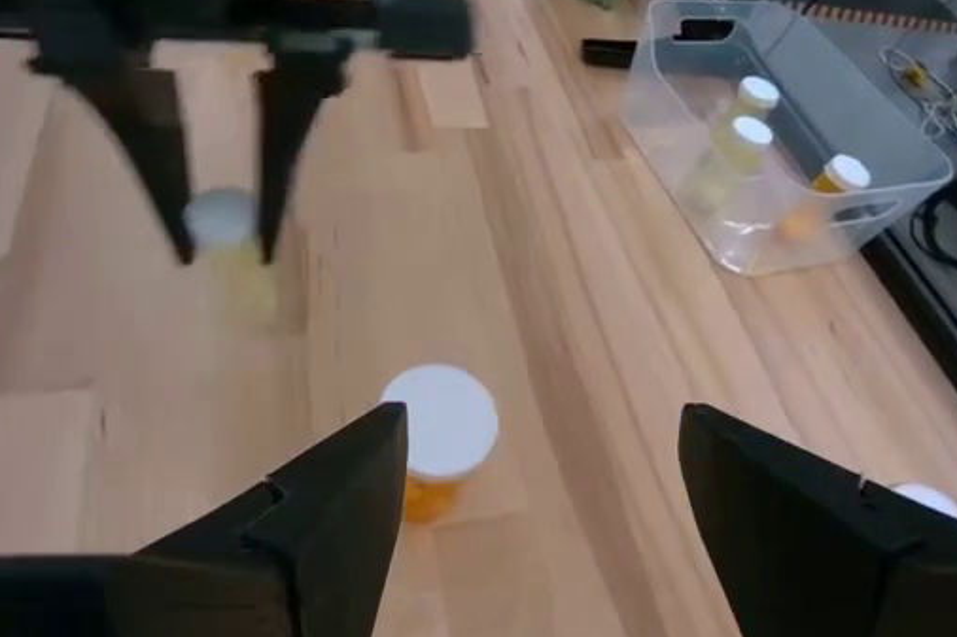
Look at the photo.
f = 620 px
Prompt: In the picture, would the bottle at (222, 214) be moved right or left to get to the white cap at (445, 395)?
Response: Right

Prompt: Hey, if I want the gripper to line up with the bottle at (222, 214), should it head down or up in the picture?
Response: Up

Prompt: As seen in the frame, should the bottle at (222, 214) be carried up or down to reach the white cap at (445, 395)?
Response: Down

